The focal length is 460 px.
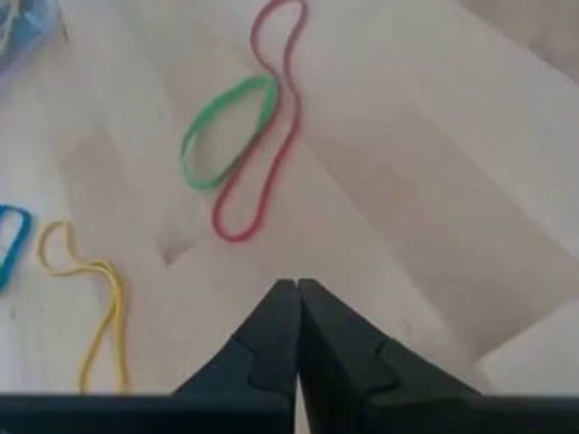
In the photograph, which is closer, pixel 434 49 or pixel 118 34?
pixel 434 49

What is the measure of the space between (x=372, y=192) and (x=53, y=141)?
242 mm

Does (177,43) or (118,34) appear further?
(118,34)

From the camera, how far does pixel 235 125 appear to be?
0.249 metres

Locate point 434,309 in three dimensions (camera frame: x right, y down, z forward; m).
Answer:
(0.053, 0.034, 0.172)

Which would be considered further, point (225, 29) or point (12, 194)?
point (12, 194)

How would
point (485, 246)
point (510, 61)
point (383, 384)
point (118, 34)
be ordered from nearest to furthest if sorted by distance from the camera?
point (383, 384) < point (485, 246) < point (510, 61) < point (118, 34)

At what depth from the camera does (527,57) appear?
0.195 metres

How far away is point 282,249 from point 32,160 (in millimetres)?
225

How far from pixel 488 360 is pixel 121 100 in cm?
26.2

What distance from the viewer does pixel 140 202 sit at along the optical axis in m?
0.258

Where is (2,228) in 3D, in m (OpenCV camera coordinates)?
(-0.203, 0.008, 0.308)

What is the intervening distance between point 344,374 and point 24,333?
255 millimetres

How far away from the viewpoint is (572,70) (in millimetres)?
186

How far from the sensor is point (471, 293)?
0.555 ft

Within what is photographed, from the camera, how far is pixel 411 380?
0.062 metres

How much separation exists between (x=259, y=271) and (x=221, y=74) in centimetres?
12.6

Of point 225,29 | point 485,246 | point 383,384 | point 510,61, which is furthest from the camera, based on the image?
point 225,29

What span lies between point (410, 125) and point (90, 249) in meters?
0.187

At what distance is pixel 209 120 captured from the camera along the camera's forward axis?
259mm

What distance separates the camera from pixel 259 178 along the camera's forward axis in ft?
0.751

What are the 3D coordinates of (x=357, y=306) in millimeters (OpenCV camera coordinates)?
(27, 35, 184)

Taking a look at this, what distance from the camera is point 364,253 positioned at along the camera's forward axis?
0.192 m
